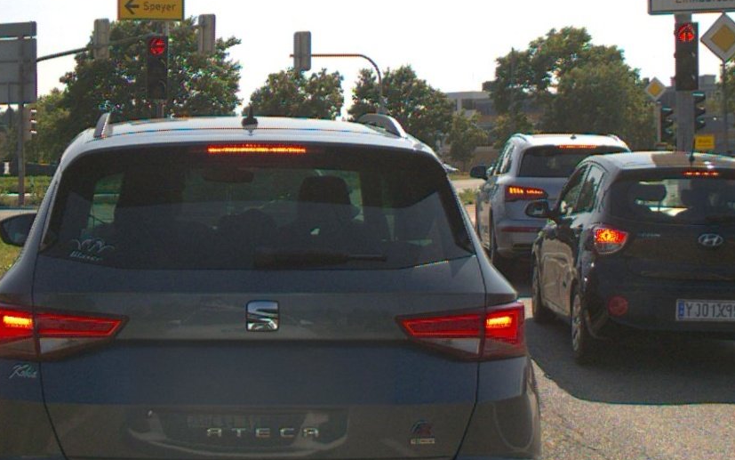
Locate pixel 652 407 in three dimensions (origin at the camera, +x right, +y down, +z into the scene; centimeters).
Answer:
(171, 101, 900)

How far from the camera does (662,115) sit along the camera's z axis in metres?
50.1

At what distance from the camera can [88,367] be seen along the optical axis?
3979mm

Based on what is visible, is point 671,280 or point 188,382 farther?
point 671,280

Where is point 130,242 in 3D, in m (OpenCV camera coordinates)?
(-0.64, 0.03, 3.85)

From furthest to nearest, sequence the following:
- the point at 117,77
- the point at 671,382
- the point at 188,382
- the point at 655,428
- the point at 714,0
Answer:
1. the point at 117,77
2. the point at 714,0
3. the point at 671,382
4. the point at 655,428
5. the point at 188,382

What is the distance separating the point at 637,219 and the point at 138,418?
6.87 meters

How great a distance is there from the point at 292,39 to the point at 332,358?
47686mm

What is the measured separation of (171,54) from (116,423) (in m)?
64.0

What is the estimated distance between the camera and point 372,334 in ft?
13.3

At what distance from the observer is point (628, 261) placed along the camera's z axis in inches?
402

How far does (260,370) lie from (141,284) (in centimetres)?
40

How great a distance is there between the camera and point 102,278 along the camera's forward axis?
392 cm

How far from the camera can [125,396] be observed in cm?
394

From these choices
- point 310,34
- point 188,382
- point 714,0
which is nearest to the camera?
point 188,382

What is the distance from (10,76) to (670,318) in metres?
44.1

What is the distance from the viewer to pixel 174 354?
3975mm

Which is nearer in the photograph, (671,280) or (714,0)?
(671,280)

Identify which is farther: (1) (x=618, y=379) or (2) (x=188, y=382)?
(1) (x=618, y=379)

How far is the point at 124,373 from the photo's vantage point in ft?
13.0

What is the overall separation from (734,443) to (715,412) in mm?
840

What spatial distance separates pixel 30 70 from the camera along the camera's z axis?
50907 mm

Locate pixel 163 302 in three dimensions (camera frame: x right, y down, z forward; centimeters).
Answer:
(-57, 19, 398)
